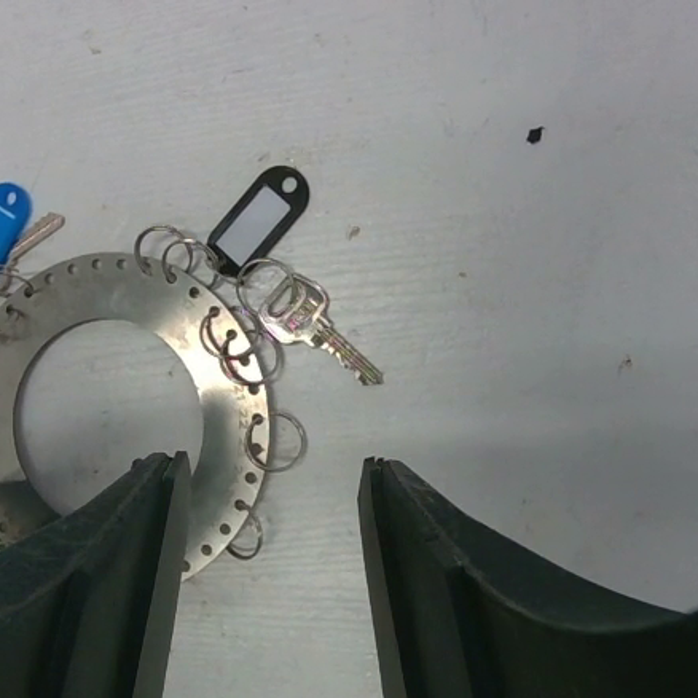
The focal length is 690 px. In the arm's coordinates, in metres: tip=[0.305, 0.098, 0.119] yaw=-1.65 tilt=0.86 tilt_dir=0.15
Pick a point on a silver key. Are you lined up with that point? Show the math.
Silver key: pixel (297, 325)
Spot straight below the gripper: (354, 417)
Offset right in the image ≈ -0.022 m
Offset up in the image ≈ 0.034 m
Image right, in the arm's axes = (cos(yaw), sin(yaw)) = (cos(-1.65), sin(-1.65)) = (-0.079, -0.997)
Image up, in the arm's axes = (-sin(yaw), cos(yaw)) = (0.997, -0.079)
Move = offset right · image right + offset up · image up = -0.022 · (-0.079, -0.997) + 0.034 · (0.997, -0.079) = (0.036, 0.019) m
New position = tip + move = (0.305, 0.098) + (0.036, 0.019) = (0.341, 0.117) m
Length of the move = √(0.036² + 0.019²) = 0.041 m
Lined up (within 0.02 m)? 0.041 ≥ 0.02, so no
